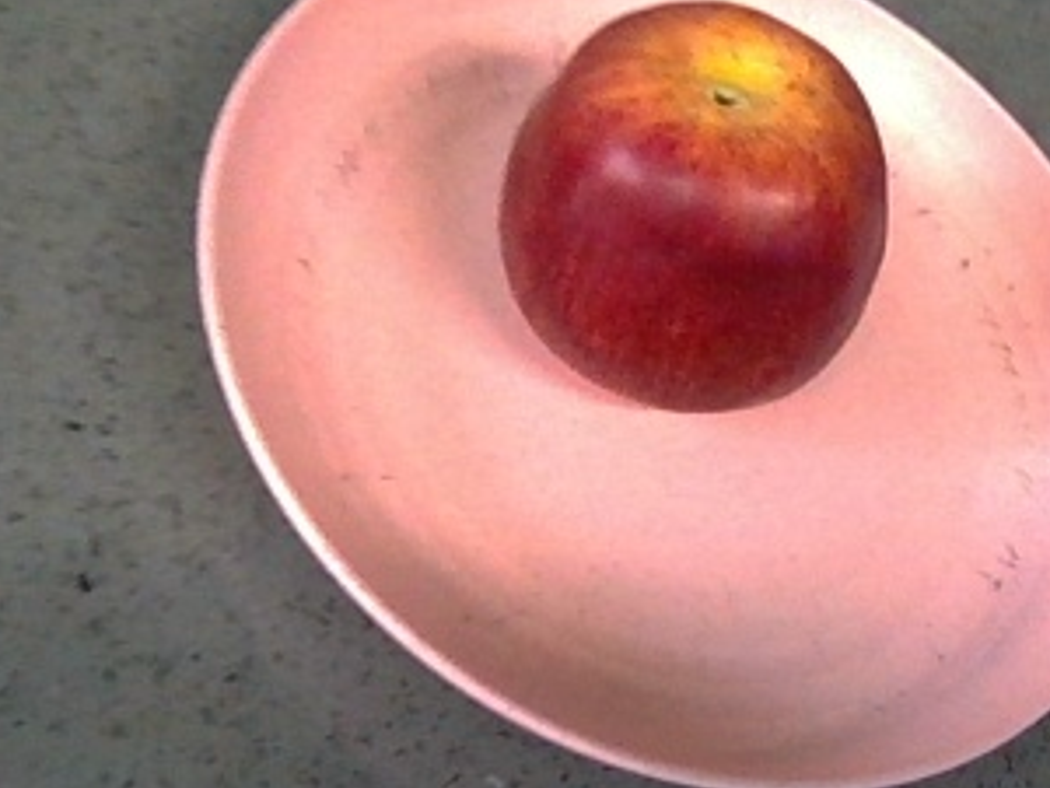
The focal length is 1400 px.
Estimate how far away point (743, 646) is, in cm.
29.7
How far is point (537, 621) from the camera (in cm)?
28.0
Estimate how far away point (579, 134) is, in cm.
26.2
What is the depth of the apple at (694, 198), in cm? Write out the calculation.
True size ≈ 8.0 cm
Edge pixels: (694, 1), (694, 408)
Size in pixels = 408 − 1 = 407 px
Depth = focal length × true size / size in pixels = 1400 × 8.0 / 407 = 27.5 cm
